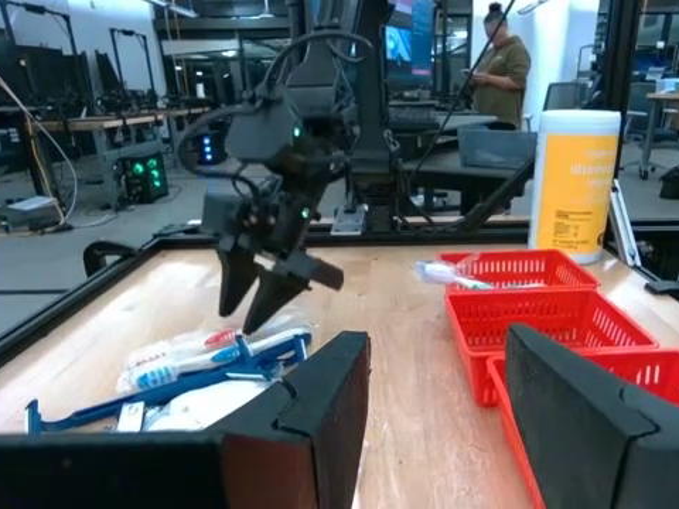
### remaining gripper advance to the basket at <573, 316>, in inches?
12.4

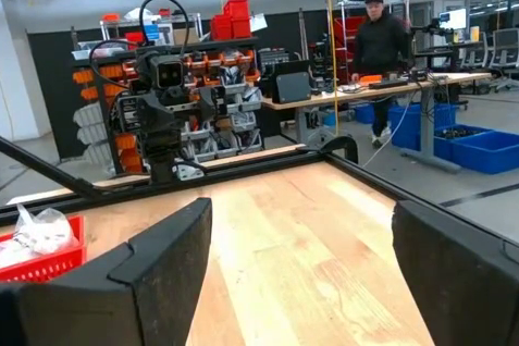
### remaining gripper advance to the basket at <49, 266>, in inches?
9.6

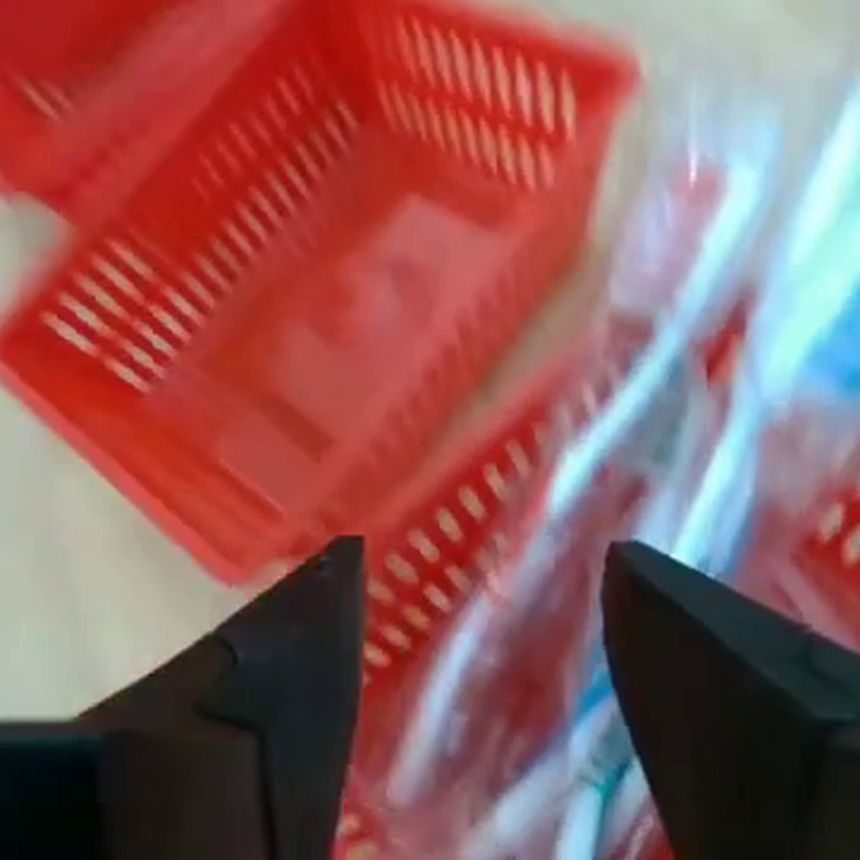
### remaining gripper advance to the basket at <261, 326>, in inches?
6.1

